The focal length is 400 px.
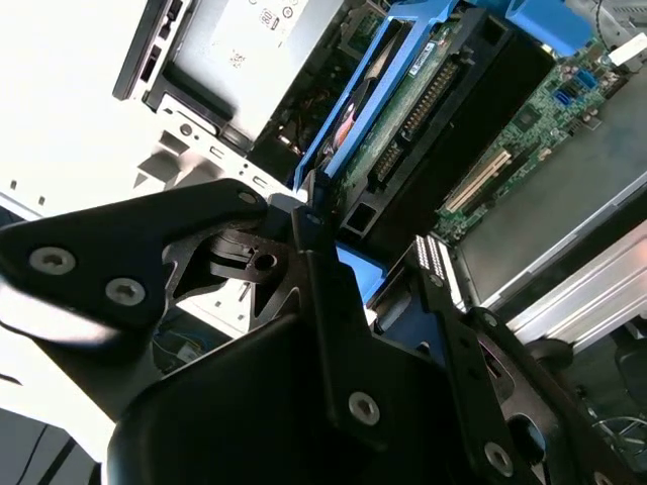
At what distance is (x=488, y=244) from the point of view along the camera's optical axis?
0.42 metres

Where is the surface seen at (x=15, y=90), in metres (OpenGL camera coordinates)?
(-0.365, 0.179, -0.471)

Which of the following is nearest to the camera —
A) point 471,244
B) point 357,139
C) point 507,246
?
point 357,139

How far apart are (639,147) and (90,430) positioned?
39.8 centimetres

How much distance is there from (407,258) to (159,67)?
233mm

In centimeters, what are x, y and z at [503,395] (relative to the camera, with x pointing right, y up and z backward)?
(5.0, -4.3, -10.9)

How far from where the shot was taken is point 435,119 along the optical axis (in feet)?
0.38

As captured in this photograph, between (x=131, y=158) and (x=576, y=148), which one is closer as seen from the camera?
(x=576, y=148)

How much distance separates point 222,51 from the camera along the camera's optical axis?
27.2 cm

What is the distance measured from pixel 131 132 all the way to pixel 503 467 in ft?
1.69

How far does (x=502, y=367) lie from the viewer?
0.11 metres

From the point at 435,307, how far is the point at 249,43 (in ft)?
0.76

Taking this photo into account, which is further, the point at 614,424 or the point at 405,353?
the point at 614,424

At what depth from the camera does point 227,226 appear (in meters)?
0.10

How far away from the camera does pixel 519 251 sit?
0.36 m

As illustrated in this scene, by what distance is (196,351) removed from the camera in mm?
1782

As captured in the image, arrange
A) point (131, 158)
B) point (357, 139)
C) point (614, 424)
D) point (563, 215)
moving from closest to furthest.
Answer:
1. point (357, 139)
2. point (563, 215)
3. point (131, 158)
4. point (614, 424)

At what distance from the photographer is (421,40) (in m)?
0.13

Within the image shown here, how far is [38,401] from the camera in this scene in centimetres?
7.3

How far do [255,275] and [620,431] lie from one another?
2.11 m

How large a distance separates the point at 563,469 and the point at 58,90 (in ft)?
1.87

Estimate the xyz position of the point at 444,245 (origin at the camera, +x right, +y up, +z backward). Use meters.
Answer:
(0.147, -0.005, -0.480)

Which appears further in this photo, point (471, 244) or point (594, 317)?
point (594, 317)
